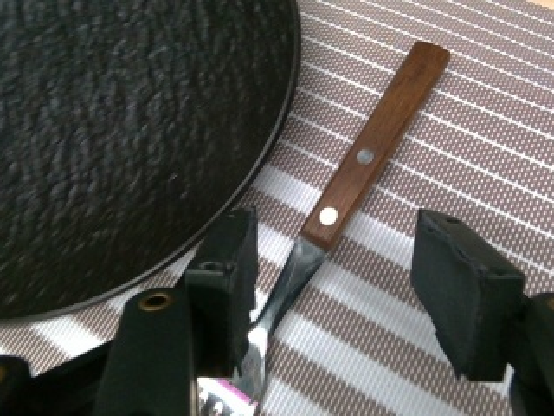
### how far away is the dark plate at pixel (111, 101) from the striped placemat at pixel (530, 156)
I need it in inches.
7.0 in

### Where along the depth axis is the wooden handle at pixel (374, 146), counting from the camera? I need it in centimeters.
14.7 cm

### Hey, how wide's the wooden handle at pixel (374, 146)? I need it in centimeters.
1.5 cm

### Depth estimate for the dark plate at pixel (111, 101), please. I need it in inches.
6.5 in

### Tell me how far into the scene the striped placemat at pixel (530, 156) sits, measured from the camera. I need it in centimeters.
15.0 cm

